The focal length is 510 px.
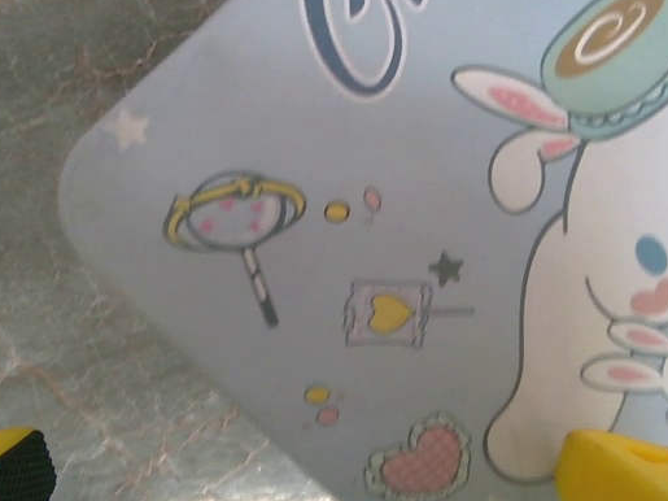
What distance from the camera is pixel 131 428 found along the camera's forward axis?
0.495 feet

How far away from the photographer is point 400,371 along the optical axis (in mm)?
91

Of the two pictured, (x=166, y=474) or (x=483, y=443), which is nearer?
(x=483, y=443)

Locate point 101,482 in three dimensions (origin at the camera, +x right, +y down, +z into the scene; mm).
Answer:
(-72, 72, 150)

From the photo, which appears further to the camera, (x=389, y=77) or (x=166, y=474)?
(x=166, y=474)

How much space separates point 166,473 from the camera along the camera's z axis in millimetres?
154

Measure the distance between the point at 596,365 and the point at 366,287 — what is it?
0.05m

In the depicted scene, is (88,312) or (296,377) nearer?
(296,377)

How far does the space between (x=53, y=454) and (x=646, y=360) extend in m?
0.16

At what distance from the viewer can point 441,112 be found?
8.8 cm

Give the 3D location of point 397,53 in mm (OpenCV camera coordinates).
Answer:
(10, -32, 85)

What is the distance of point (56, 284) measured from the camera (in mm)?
144

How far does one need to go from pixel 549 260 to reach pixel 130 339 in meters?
0.12

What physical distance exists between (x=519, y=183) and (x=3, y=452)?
96 mm

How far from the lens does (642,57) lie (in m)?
0.09

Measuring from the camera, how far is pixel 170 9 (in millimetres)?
147

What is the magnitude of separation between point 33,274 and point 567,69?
143mm

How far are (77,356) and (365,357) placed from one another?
0.328 feet

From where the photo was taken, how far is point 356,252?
89mm

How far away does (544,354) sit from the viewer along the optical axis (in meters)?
0.10

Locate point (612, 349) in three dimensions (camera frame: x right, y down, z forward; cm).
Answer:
(5.1, 1.8, 9.7)
